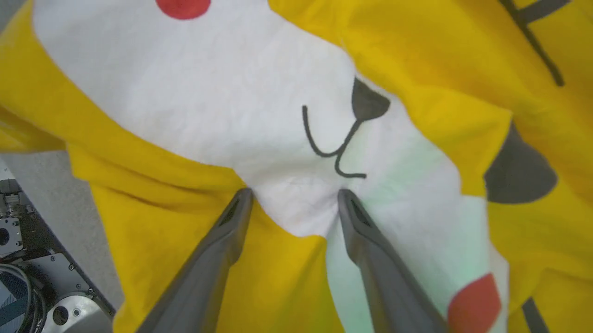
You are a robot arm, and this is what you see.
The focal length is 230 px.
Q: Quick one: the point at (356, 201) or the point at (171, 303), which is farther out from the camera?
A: the point at (356, 201)
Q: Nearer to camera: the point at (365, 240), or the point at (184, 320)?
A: the point at (184, 320)
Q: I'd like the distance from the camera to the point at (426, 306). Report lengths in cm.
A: 5.8 centimeters
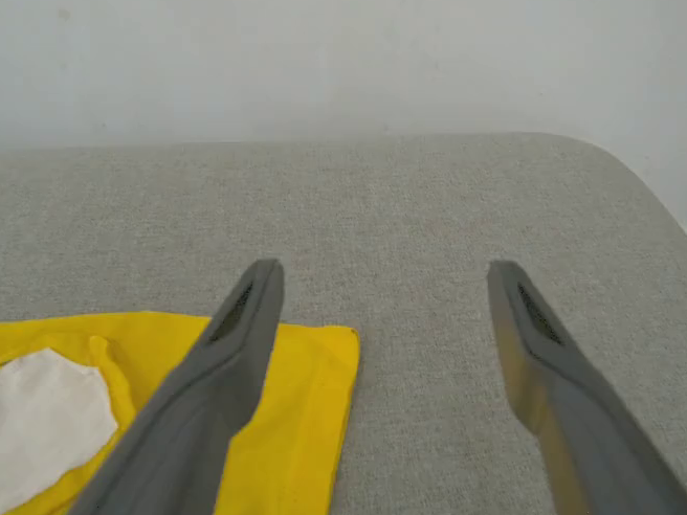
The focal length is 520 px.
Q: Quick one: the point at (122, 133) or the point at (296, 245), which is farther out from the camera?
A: the point at (122, 133)
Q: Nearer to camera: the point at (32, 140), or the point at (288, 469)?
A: the point at (288, 469)
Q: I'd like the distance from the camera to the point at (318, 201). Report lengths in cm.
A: 33.6 centimeters
